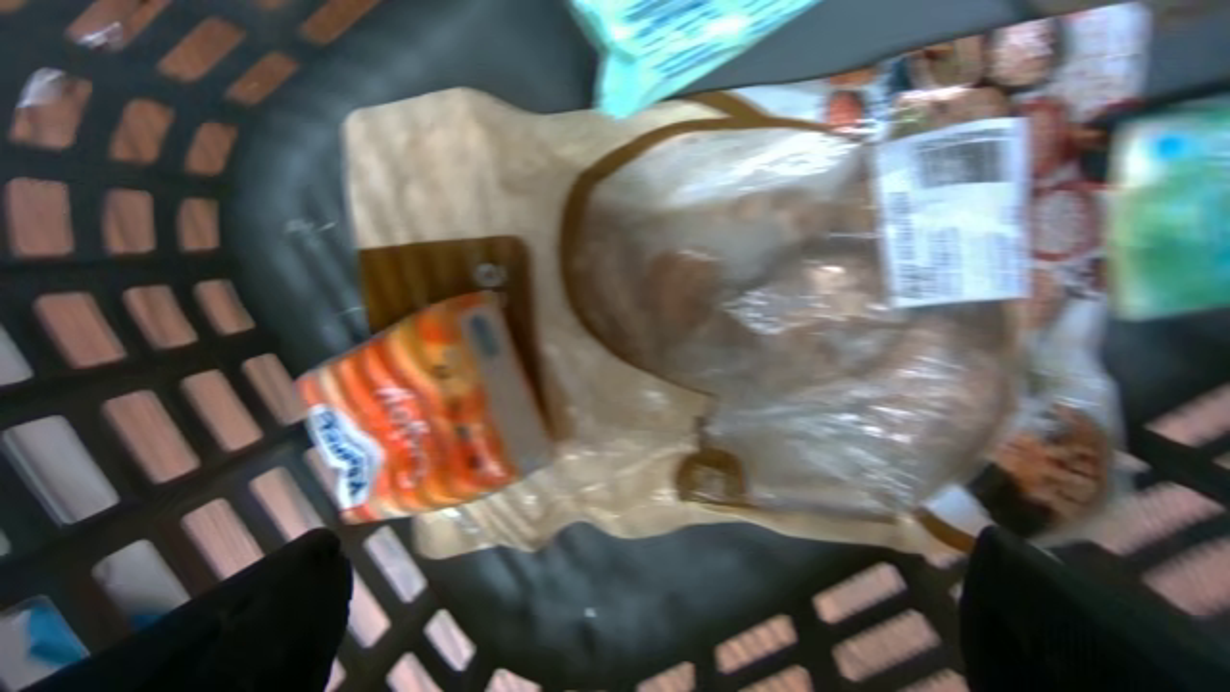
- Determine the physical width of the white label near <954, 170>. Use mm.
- 38 millimeters.
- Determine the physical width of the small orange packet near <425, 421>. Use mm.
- 51 millimeters.
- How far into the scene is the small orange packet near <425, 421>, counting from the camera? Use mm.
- 171 millimeters.
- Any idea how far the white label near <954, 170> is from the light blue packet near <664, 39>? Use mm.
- 87 millimeters.
